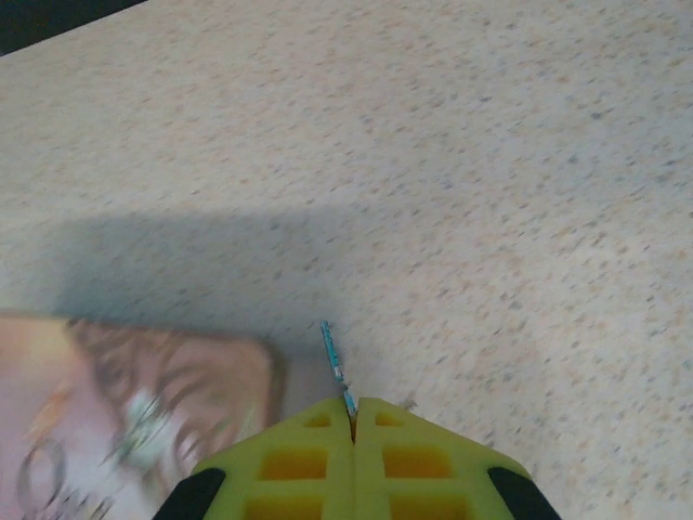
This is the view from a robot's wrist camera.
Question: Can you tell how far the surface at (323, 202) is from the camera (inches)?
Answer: 10.3 inches

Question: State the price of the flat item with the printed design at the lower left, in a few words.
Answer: Can't tell from the photo.

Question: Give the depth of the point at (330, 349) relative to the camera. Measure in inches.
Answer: 9.3 inches

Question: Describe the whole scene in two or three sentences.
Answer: A yellow gripper with black parts at its sides reaches in from the bottom, with a thin, shiny blue and silver piece at its tip. Below it is a pale speckled surface, and at the lower left lies a pinkish-brown item with rounded corners and a swirling decorative print. A shadow falls across the surface, and a dark area shows in the top left corner.

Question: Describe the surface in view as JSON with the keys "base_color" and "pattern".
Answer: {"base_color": "off-white", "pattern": "speckled"}

